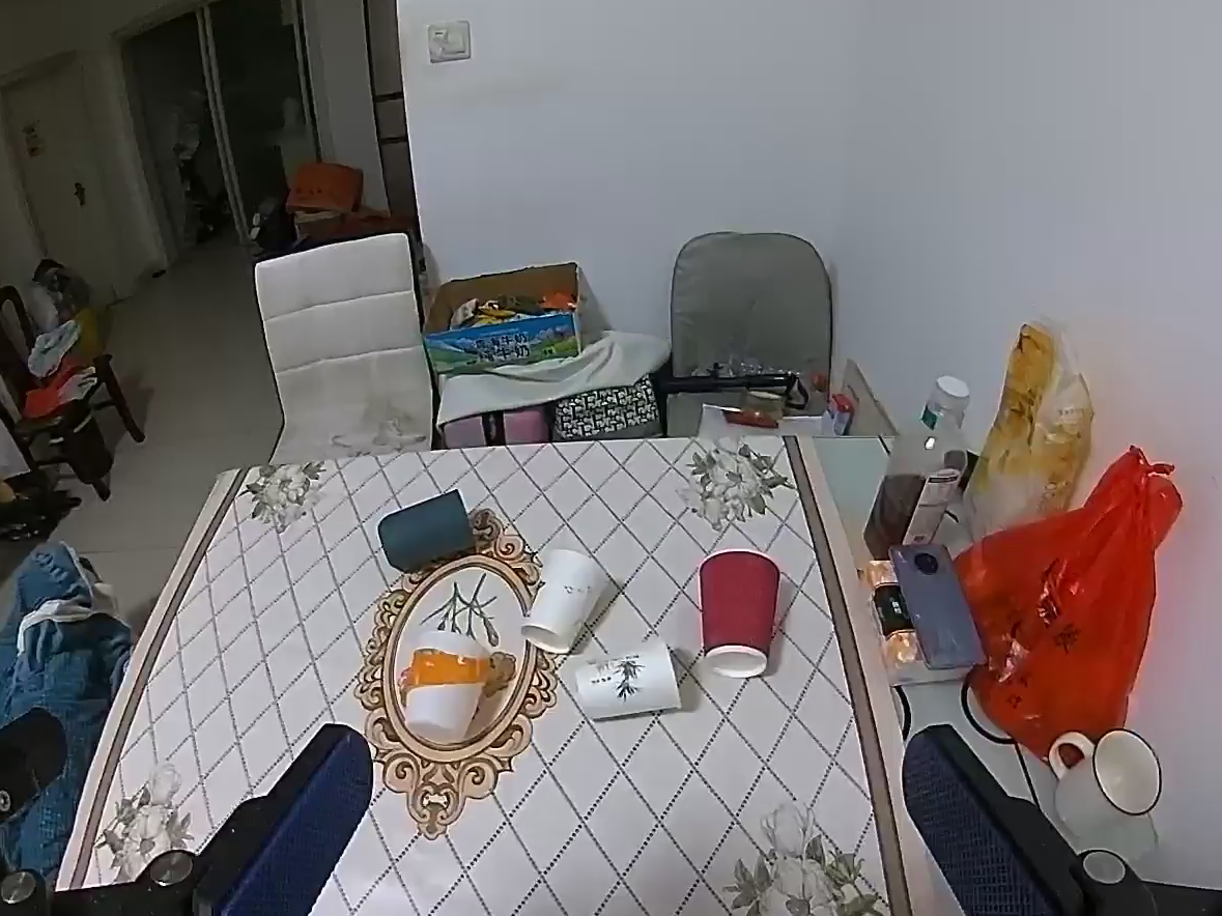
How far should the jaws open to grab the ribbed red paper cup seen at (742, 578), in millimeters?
I'd put it at 73 mm.
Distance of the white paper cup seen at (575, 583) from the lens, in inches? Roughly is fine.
25 in.
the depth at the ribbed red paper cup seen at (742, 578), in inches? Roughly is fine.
Roughly 25 in from the viewpoint.
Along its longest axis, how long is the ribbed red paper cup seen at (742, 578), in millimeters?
I'd put the ribbed red paper cup seen at (742, 578) at 128 mm.
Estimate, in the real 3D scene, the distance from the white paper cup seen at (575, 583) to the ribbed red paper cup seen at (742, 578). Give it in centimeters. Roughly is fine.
Just about 17 cm.
